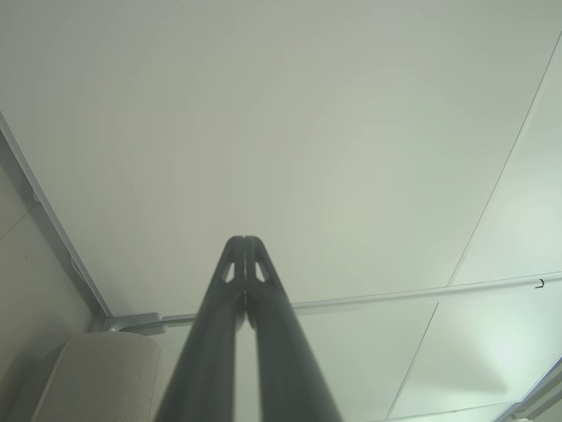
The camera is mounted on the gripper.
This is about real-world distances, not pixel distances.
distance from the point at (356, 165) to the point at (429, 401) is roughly 1.419 meters
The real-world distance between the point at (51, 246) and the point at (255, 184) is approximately 0.576 meters.
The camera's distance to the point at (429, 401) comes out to 1.453 meters.
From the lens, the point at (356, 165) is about 0.735 meters away.
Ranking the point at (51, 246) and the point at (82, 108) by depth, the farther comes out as the point at (51, 246).
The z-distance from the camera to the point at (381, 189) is 0.785 meters.
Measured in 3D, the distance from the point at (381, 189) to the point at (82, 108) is 0.727 meters.
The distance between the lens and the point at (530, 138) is 0.742 meters.
